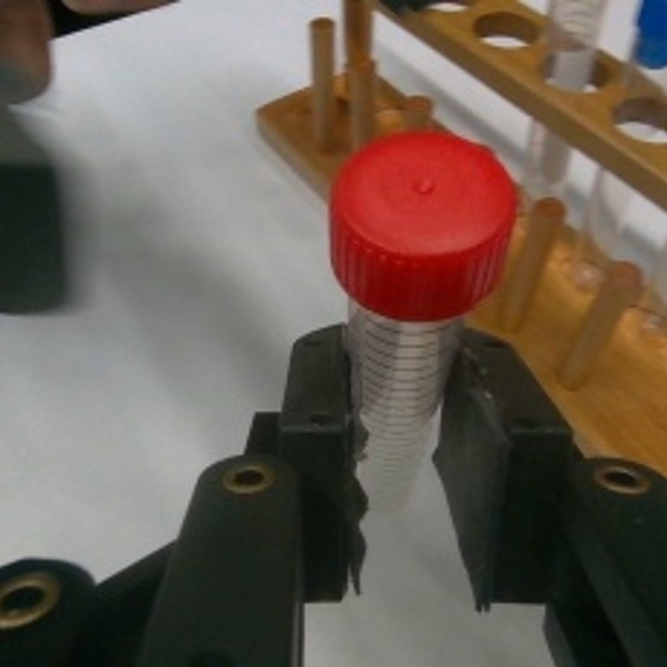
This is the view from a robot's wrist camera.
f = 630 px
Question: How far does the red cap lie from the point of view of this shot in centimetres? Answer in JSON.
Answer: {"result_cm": 6}

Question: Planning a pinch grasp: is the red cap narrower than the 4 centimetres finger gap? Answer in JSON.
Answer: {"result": true}

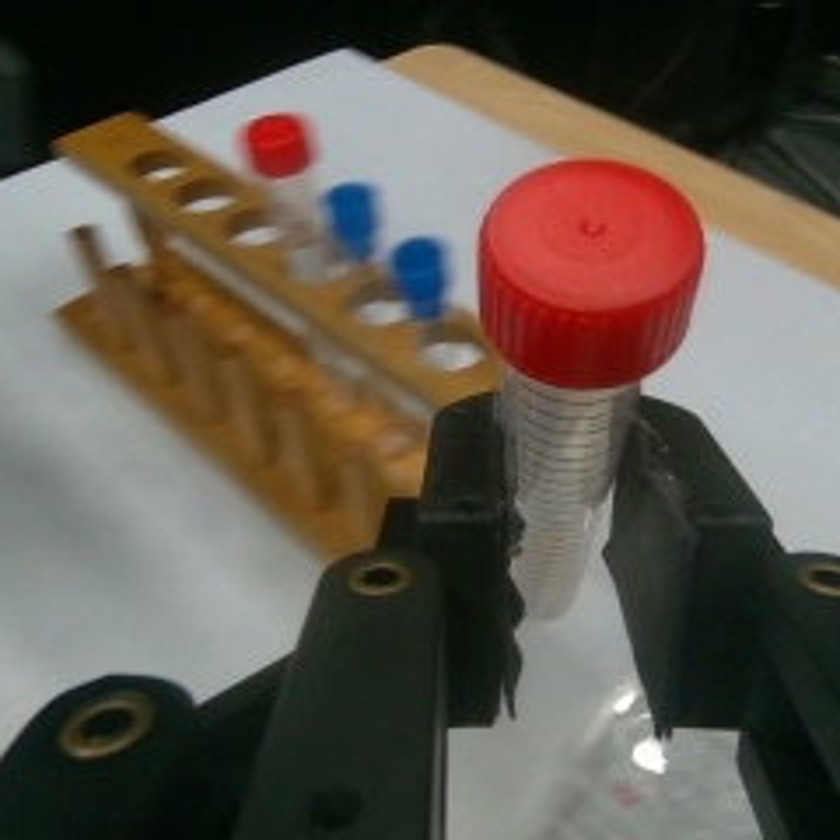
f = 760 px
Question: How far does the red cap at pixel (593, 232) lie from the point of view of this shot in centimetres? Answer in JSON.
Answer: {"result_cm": 6}

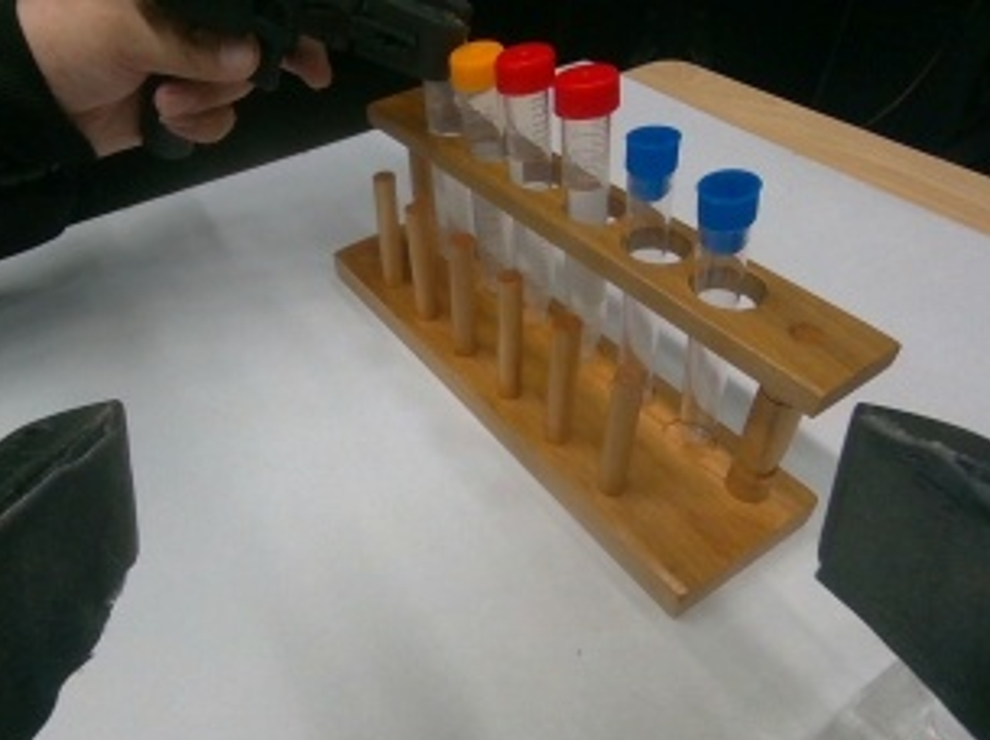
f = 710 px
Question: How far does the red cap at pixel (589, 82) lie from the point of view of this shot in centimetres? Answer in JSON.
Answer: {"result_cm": 22}

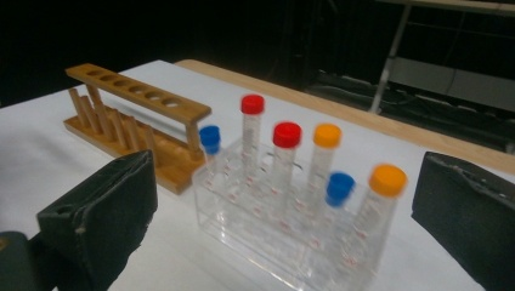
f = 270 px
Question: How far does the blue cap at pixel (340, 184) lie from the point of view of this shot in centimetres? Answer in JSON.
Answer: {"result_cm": 16}

